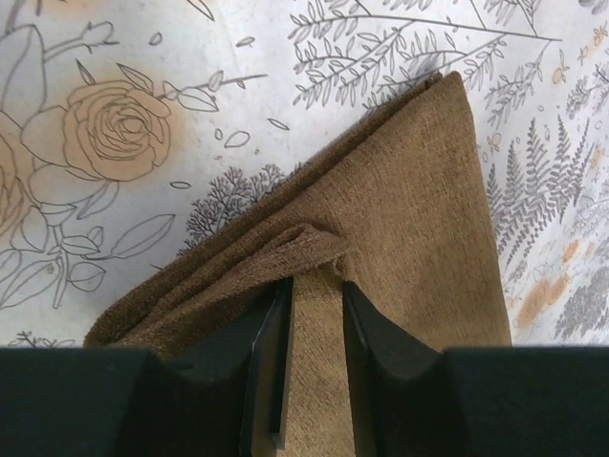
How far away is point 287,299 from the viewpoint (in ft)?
0.436

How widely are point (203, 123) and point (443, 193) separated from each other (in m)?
0.105

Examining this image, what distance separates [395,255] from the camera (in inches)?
7.01

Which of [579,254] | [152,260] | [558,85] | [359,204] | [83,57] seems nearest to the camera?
[83,57]

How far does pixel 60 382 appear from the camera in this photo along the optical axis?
3.3 centimetres

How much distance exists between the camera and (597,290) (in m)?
0.421

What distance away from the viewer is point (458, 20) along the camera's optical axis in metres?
0.162

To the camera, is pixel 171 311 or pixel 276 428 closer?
pixel 276 428

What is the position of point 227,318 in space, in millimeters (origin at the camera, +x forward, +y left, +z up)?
(138, 26, -30)

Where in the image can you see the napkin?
[392,190]

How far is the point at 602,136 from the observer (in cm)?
28.3

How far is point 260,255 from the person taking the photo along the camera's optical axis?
13.6 centimetres

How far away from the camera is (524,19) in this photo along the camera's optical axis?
185 millimetres

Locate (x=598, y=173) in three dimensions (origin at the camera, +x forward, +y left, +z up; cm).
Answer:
(30.4, -22.6, 4.2)

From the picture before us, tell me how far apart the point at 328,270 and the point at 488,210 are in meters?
0.085

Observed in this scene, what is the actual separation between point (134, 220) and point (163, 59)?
0.147 ft

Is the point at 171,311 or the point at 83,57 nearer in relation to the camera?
the point at 83,57

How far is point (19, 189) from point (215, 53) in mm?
61
